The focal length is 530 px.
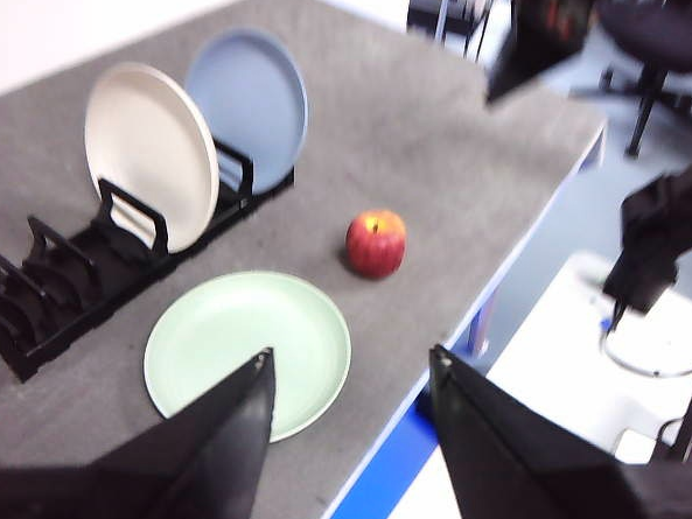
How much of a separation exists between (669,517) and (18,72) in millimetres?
991

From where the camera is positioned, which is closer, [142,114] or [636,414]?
[636,414]

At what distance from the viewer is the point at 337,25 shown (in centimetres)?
107.0

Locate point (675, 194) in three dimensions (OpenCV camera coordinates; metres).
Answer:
(0.327, -0.065, 0.525)

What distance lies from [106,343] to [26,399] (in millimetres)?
84

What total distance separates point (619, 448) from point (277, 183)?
0.487 meters

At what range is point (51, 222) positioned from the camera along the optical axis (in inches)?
25.83

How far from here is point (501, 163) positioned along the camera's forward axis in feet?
2.644

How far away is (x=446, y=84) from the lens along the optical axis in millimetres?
949

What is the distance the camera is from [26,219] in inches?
25.82

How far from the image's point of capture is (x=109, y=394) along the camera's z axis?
51.0cm

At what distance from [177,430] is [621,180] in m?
2.376

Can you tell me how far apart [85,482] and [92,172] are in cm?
65.3

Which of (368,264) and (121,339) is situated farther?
(368,264)

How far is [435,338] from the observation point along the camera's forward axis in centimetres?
58.1

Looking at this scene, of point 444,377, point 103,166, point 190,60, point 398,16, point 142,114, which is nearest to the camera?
point 444,377

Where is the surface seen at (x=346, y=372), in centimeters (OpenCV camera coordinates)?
(0.0, 11.0, 51.5)

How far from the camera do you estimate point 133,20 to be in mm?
942

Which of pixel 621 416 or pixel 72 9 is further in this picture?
pixel 72 9

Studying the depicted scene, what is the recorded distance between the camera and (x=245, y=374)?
0.113 metres

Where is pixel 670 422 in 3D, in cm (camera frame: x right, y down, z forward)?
(32.5, 16.4, 53.0)

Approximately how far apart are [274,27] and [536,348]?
79.6 cm

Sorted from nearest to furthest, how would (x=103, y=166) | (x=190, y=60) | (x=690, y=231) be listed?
(x=690, y=231) < (x=103, y=166) < (x=190, y=60)
